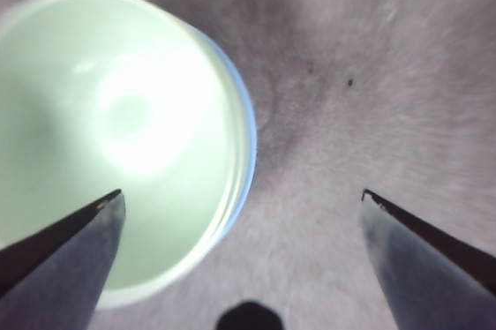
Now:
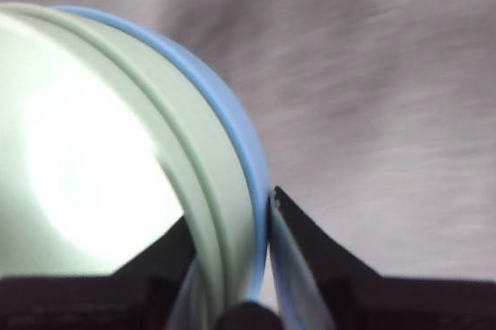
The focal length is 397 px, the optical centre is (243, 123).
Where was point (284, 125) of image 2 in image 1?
[302, 88]
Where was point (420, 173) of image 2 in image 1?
[417, 139]
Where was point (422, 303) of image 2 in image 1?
on the gripper
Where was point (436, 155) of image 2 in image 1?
[432, 124]
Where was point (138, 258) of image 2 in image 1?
on the gripper
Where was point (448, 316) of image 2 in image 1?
on the gripper
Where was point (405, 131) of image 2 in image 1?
[409, 102]
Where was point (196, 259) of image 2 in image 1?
on the gripper
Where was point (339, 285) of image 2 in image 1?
on the gripper
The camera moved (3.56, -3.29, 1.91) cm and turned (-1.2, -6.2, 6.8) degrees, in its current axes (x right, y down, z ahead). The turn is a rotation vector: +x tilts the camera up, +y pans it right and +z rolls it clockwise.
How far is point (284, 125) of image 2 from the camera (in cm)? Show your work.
Same point in image 1: (302, 88)
Lens distortion: small
With the camera's turn undone = (302, 88) rotated by (1.2, 6.2, -6.8) degrees = (342, 69)
Shift in x = 342 - 284 = 58 px
Pixels from centre = 342 - 243 = 99 px
Depth = (focal length * move right - pixels from centre * move ahead) / shift = (397 * 3.56 - 99 * 1.91) / 58 = (1413.32 - 189.09) / 58 = 1224.23 / 58 = 21.1 cm
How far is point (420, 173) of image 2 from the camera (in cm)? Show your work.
Same point in image 1: (417, 139)
Lens distortion: small
With the camera's turn undone = (417, 139) rotated by (1.2, 6.2, -6.8) degrees = (471, 107)
Shift in y = 107 - 173 = -66 px
Pixels from centre = 107 - 123 = -16 px
Depth = (focal length * move down - pixels from centre * move ahead) / shift = (397 * (-3.29) - (-16) * 1.91) / (-66) = (-1306.13 - (-30.56)) / (-66) = -1275.57 / (-66) = 19.3 cm
